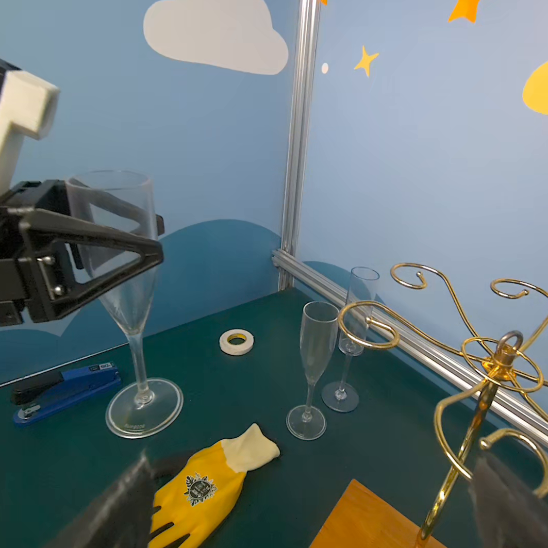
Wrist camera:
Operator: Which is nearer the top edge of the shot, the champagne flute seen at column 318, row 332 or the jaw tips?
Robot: the champagne flute seen at column 318, row 332
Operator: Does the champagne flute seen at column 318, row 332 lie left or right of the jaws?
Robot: right
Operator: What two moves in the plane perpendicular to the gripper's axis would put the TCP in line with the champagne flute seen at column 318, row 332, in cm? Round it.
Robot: 2 cm to the right / 19 cm down
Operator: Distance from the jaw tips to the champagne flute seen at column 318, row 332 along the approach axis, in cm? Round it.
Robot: 35 cm
